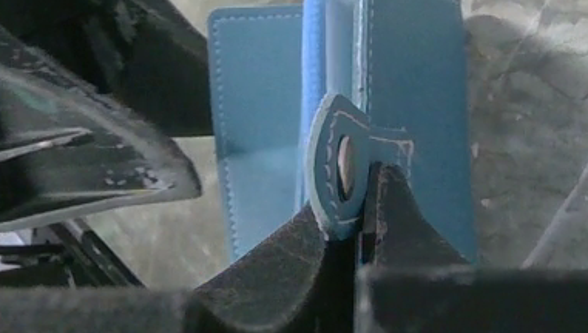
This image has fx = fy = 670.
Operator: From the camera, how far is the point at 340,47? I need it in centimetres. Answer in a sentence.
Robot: Seen from the camera, the point at 340,47 lies at a depth of 15.6 cm.
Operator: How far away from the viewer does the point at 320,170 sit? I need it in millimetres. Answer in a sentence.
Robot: The point at 320,170 is at a depth of 115 mm.
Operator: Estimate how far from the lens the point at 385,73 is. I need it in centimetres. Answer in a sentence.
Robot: From where the picture was taken, the point at 385,73 is about 15.5 cm away.
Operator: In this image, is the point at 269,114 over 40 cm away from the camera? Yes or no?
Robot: no
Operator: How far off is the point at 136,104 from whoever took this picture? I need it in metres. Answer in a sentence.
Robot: Measured from the camera, the point at 136,104 is 0.258 m away.
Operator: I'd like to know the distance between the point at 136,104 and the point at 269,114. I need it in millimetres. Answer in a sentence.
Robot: Taking depth into account, the point at 136,104 and the point at 269,114 are 75 mm apart.
